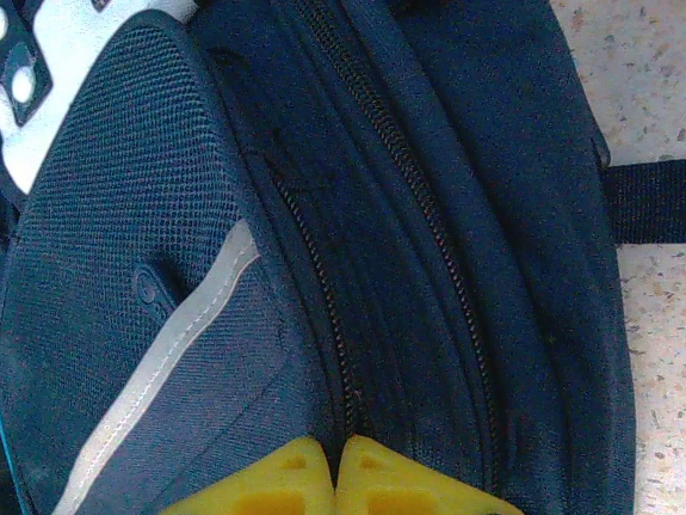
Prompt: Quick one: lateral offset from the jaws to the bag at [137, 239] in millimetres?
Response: 58 millimeters left

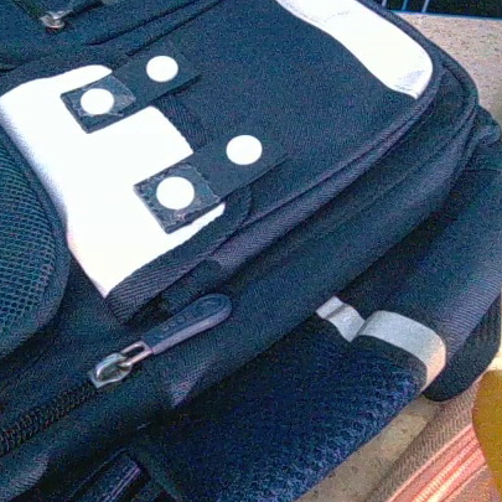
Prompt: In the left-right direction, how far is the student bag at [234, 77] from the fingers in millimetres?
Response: 2 millimeters right

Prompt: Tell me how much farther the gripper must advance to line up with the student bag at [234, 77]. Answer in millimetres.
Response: 155 millimeters

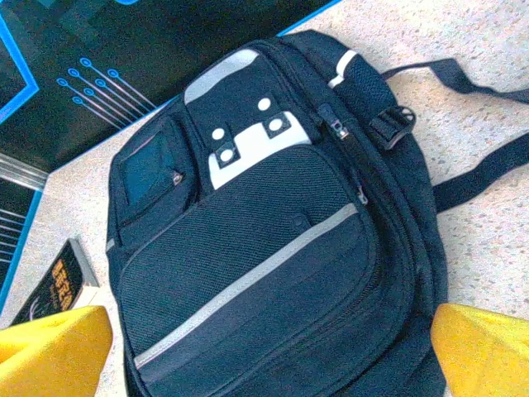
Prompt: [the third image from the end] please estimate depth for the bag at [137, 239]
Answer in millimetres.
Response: 136 millimeters

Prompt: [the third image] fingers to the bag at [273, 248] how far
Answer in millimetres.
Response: 155 millimeters

